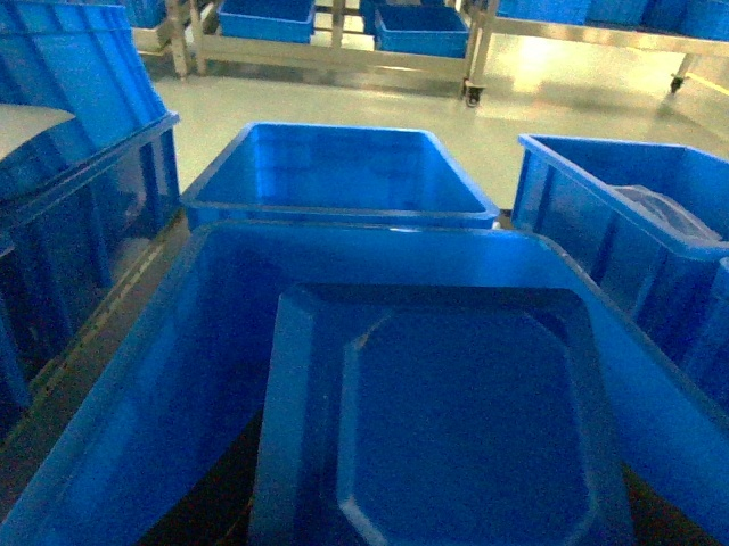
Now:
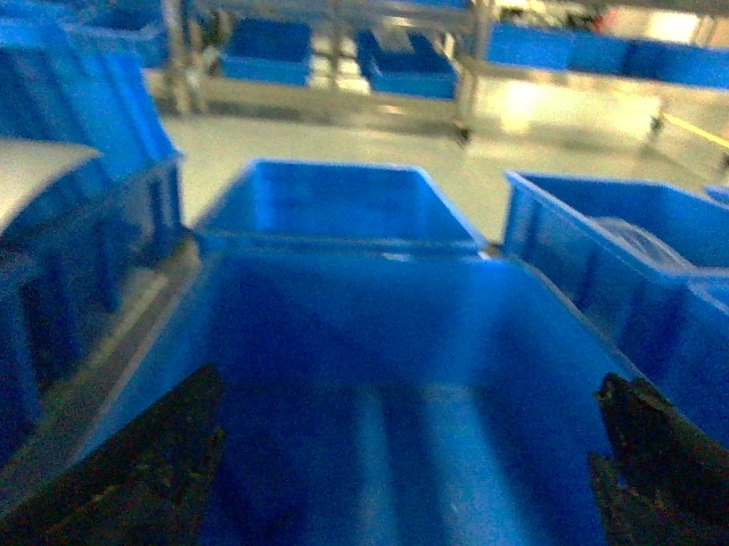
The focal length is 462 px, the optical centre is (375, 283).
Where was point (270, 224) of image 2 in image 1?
[267, 193]
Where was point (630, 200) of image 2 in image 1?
[650, 165]
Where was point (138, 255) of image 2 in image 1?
[132, 225]
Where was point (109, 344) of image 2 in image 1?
[103, 319]
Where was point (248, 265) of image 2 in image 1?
[242, 239]
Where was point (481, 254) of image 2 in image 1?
[493, 225]
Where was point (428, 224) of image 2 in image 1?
[436, 192]
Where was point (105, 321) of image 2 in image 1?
[97, 296]
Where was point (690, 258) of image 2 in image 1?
[715, 228]
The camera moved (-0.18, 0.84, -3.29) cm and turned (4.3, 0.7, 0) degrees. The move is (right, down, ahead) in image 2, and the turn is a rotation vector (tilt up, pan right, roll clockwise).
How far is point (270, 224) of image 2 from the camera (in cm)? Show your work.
Match in image 1: (267, 193)
Lens distortion: small
Without the rotation = (267, 193) rotated by (-4.3, -0.7, 0) degrees = (262, 228)
Parallax in x = 262 - 270 = -8 px, too small to triangulate
Depth ≈ 89.4 cm
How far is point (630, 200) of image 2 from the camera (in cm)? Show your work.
Match in image 1: (650, 165)
Lens distortion: small
Without the rotation = (650, 165) rotated by (-4.3, -0.7, 0) degrees = (638, 202)
Parallax in x = 638 - 630 = 8 px, too small to triangulate
Depth ≈ 93.5 cm
